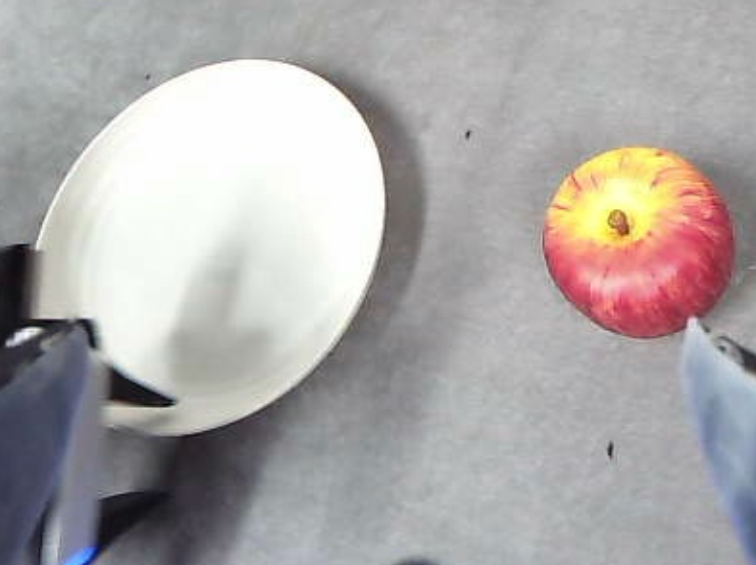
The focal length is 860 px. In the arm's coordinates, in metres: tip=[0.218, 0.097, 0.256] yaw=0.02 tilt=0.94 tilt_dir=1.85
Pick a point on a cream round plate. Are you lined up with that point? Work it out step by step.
Cream round plate: pixel (212, 227)
Where the gripper would land if it went straight down: (607, 550)
Gap right in the image ≈ -0.191 m
Gap up in the image ≈ 0.166 m
Image right, in the arm's axes = (cos(yaw), sin(yaw)) = (cos(0.02), sin(0.02)) = (1.000, 0.020)
Image up, in the arm's axes = (-sin(yaw), cos(yaw)) = (-0.020, 1.000)
Move = gap right × image right + gap up × image up = -0.191 × (1.000, 0.020) + 0.166 × (-0.020, 1.000) = (-0.194, 0.162) m
Target = tip + move = (0.218, 0.097) + (-0.194, 0.162) = (0.024, 0.259) m
Length of the move = √((-0.194)² + 0.162²) = 0.253 m
Lined up (within 0.02 m)? 0.253 ≥ 0.02, so no
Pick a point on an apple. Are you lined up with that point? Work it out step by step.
Apple: pixel (641, 246)
Where the gripper would land if it went straight down: (607, 550)
Gap right in the image ≈ 0.031 m
Gap up in the image ≈ 0.094 m
Image right, in the arm's axes = (cos(yaw), sin(yaw)) = (cos(0.02), sin(0.02)) = (1.000, 0.020)
Image up, in the arm's axes = (-sin(yaw), cos(yaw)) = (-0.020, 1.000)
Move = gap right × image right + gap up × image up = 0.031 × (1.000, 0.020) + 0.094 × (-0.020, 1.000) = (0.029, 0.095) m
Target = tip + move = (0.218, 0.097) + (0.029, 0.095) = (0.247, 0.192) m
Length of the move = √(0.029² + 0.095²) = 0.099 m
Lined up (within 0.02 m)? 0.099 ≥ 0.02, so no
